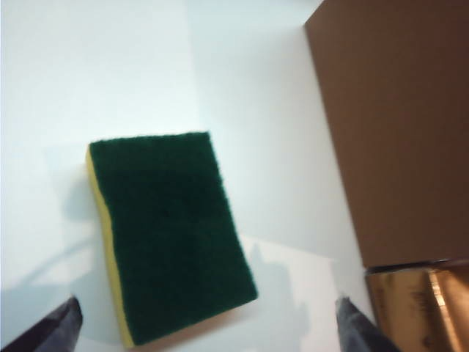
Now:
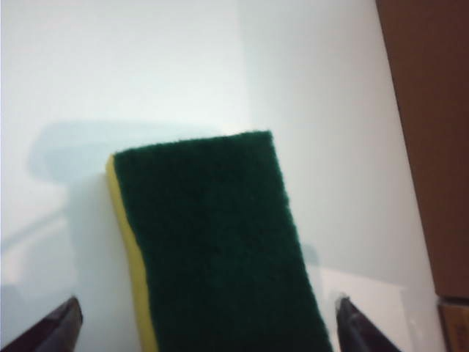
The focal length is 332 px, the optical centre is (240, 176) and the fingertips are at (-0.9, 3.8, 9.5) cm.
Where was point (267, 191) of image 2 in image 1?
[205, 173]
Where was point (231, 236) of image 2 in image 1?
[177, 204]
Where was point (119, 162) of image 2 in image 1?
[93, 149]
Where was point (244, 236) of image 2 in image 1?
[187, 204]
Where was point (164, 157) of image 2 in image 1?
[126, 146]
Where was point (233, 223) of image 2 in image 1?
[178, 195]
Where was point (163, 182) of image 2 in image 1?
[125, 163]
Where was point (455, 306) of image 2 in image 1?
[376, 274]
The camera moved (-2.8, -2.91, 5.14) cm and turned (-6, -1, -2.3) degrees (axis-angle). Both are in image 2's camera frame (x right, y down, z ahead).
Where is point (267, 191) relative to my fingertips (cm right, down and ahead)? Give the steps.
In image 1: (205, 173)
Lens distortion: small
Without the rotation = (205, 173) rotated by (6, 1, 2.3) degrees = (211, 137)
Parallax in x = 211 - 267 = -56 px
Pixels from centre = 211 - 240 = -29 px
Depth = (focal length * move right - pixels from centre * move ahead) / parallax = (332 * (-2.8) - (-29) * 5.14) / (-56) = (-929.6 - (-149.06)) / (-56) = -780.54 / (-56) = 13.9 cm
Right of the camera = (x - centre x) * depth / focal length = (267 - 240) * 13.9 / 332 = 1.1 cm
Down from the camera = (y - centre y) * depth / focal length = (191 - 176) * 13.9 / 332 = 0.6 cm
Offset = (right, down, depth) - fingertips = (1.1, 0.6, 13.9) - (-0.9, 3.8, 9.5) = (2.0, -3.2, 4.4) cm
Between the fingers? no
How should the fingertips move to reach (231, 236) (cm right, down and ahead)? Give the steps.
In image 1: (177, 204)
Lens distortion: small
Without the rotation = (177, 204) rotated by (6, 1, 2.3) degrees = (183, 167)
Parallax in y = 167 - 236 = -69 px
Pixels from centre = 167 - 176 = -9 px
Depth = (focal length * move down - pixels from centre * move ahead) / parallax = (332 * (-2.91) - (-9) * 5.14) / (-69) = (-966.12 - (-46.26)) / (-69) = -919.86 / (-69) = 13.3 cm
Right of the camera = (x - centre x) * depth / focal length = (231 - 240) * 13.3 / 332 = -0.4 cm
Down from the camera = (y - centre y) * depth / focal length = (236 - 176) * 13.3 / 332 = 2.4 cm
Offset = (right, down, depth) - fingertips = (-0.4, 2.4, 13.3) - (-0.9, 3.8, 9.5) = (0.5, -1.4, 3.8) cm
Between the fingers? no
